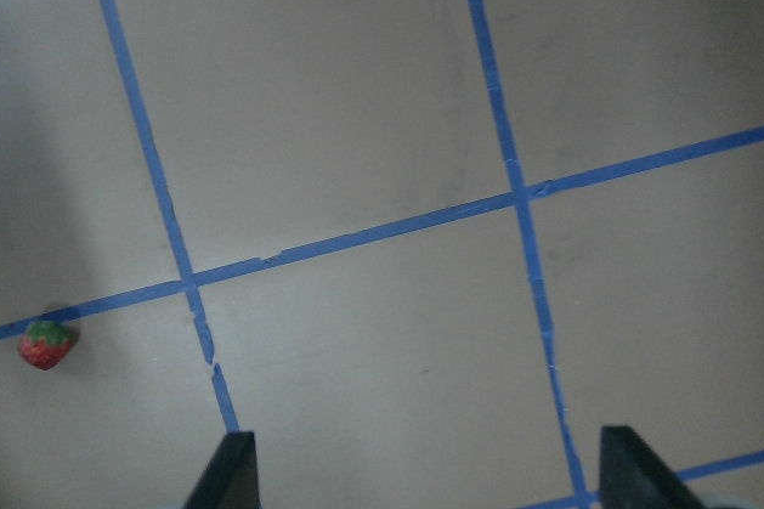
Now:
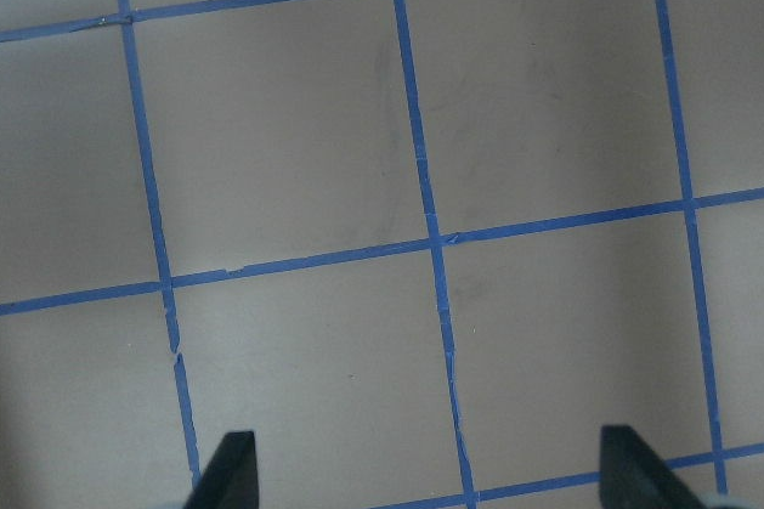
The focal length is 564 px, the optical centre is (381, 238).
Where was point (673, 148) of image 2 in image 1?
out of view
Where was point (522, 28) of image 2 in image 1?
out of view
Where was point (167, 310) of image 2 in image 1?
[194, 314]
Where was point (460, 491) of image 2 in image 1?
[571, 493]
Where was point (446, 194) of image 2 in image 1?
[529, 133]
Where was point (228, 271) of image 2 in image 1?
[264, 259]
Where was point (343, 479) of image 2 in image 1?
[429, 491]
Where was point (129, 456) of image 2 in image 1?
[175, 485]
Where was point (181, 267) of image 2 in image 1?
[205, 261]
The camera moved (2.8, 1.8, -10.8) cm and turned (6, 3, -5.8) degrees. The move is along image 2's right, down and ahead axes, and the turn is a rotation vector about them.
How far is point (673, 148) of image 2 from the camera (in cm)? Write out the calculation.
In image 1: out of view, so can't triangulate
Estimated depth ~ 51.0 cm
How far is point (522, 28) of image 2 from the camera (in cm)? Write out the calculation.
In image 1: out of view, so can't triangulate
Estimated depth ~ 50.2 cm
